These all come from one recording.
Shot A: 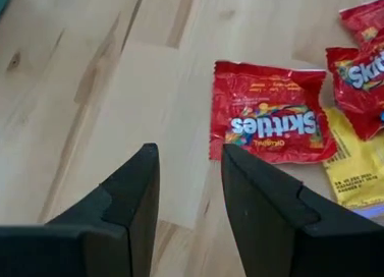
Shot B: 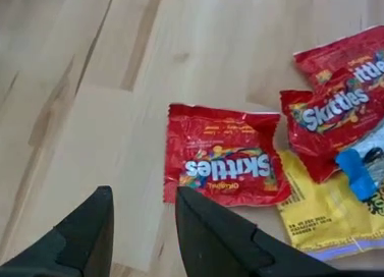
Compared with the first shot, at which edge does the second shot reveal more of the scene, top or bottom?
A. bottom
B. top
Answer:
B. top
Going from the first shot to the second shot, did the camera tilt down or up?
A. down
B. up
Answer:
B. up
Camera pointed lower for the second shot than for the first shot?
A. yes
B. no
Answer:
B. no
